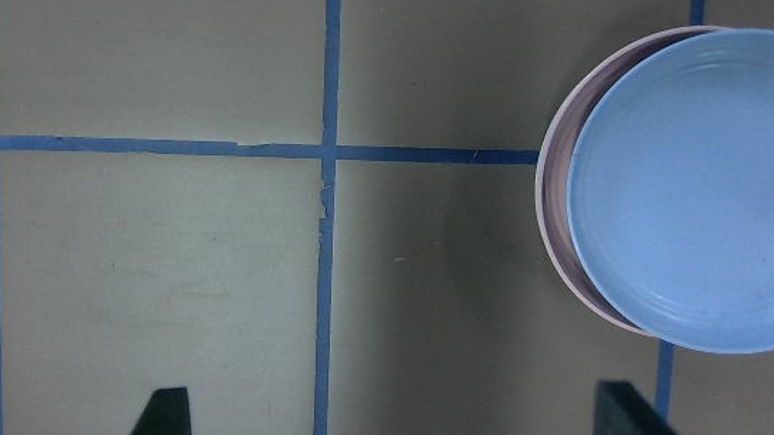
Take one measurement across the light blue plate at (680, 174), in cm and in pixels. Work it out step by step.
Actual size ≈ 19.2 cm
Opposite edges: (679, 43), (679, 344)
Size in pixels = 344 - 43 = 301 px
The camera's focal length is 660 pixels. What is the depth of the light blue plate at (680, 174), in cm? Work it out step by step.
Distance from the camera = focal length · actual size / size in pixels = 660 · 19.2 / 301 = 42.1 cm
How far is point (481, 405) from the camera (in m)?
0.475
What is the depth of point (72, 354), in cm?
48.6
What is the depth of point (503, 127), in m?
0.456
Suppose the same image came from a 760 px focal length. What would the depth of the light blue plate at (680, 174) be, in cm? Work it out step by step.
Distance from the camera = focal length · actual size / size in pixels = 760 · 19.2 / 301 = 48.5 cm
